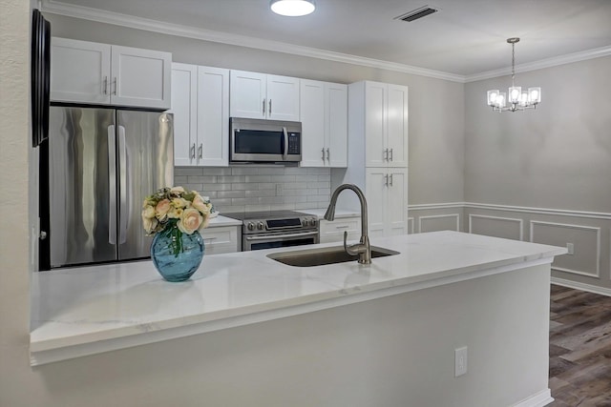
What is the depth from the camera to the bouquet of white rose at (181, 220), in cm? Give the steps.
Opposite edges: (148, 196), (199, 232)
Physical span across the view ≈ 21.7 cm
Span in pixels = √((199 − 148)² + (232 − 196)²) = 62 px
Focal length ≈ 440 px
Distance from the camera = focal length × physical span ÷ span in pixels = 440 × 21.7 ÷ 62 = 154.0 cm
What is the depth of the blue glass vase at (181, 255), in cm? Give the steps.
Opposite edges: (150, 253), (204, 253)
Physical span across the view ≈ 18.9 cm
Span in pixels = 204 − 150 = 54 px
Distance from the camera = focal length × physical span ÷ span in pixels = 440 × 18.9 ÷ 54 = 154.0 cm
